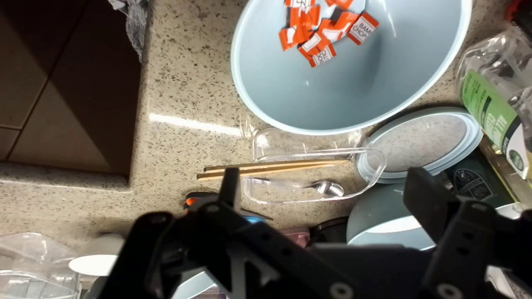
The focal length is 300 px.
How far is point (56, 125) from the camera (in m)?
0.55
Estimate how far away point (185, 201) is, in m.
0.56
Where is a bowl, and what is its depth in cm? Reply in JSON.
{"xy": [326, 100], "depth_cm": 34.8}
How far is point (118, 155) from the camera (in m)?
0.56
